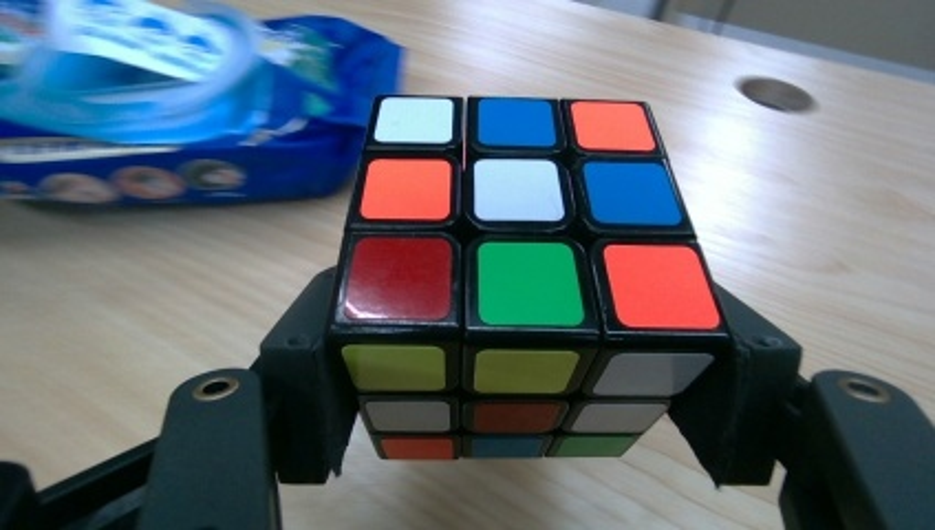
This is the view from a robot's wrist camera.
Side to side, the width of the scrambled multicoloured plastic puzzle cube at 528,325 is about 6 centimeters.
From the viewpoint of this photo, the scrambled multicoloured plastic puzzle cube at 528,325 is 7 centimeters away.
